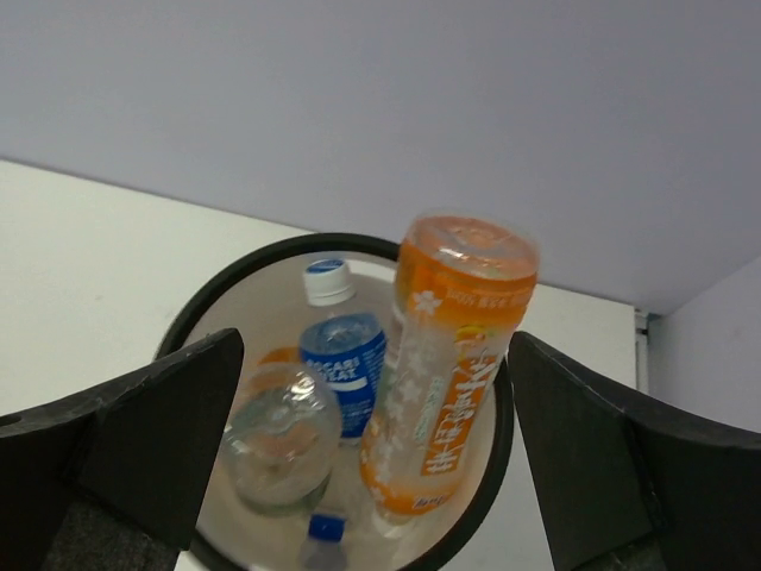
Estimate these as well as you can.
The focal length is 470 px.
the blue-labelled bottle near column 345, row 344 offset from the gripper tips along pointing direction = 3 inches
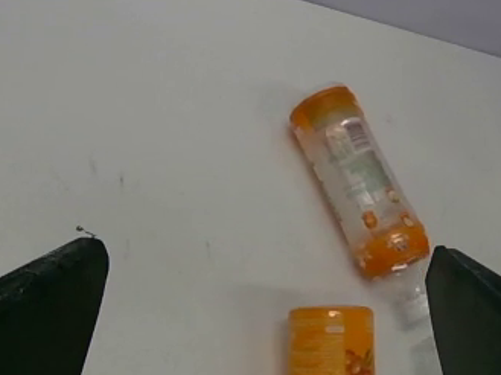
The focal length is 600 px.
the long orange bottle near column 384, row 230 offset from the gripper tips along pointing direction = 8 inches
